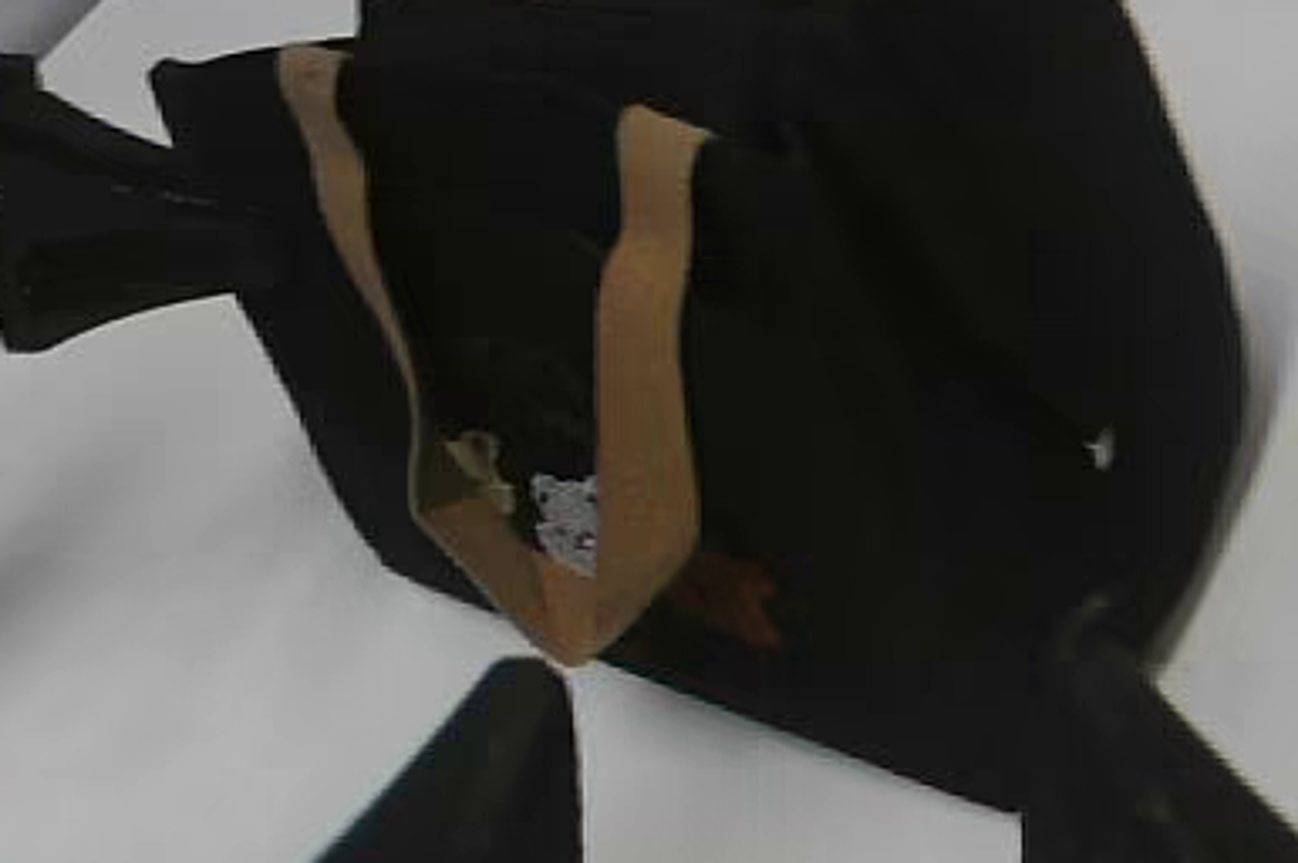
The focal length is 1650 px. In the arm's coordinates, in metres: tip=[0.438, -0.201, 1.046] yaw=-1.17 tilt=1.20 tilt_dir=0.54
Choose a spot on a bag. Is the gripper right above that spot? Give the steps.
Bag: pixel (918, 301)
Where the gripper would land: below the image
Gap right in the image ≈ -0.021 m
Gap up in the image ≈ 0.217 m
Image right, in the arm's axes = (cos(yaw), sin(yaw)) = (cos(-1.17), sin(-1.17)) = (0.390, -0.921)
Image up, in the arm's axes = (-sin(yaw), cos(yaw)) = (0.921, 0.390)
Move = gap right × image right + gap up × image up = -0.021 × (0.390, -0.921) + 0.217 × (0.921, 0.390) = (0.192, 0.104) m
Target = tip + move = (0.438, -0.201) + (0.192, 0.104) = (0.630, -0.097) m
Length of the move = √(0.192² + 0.104²) = 0.218 m
Lined up (within 0.02 m)? 0.218 ≥ 0.02, so no
